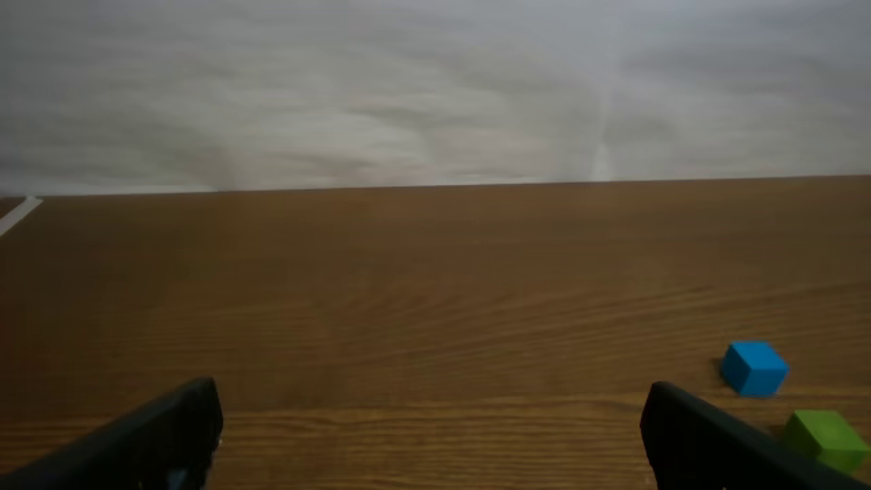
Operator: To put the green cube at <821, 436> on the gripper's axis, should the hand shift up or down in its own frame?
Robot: down
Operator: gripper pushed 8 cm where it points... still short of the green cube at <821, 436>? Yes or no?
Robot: yes
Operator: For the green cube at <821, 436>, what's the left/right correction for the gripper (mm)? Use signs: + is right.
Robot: +220
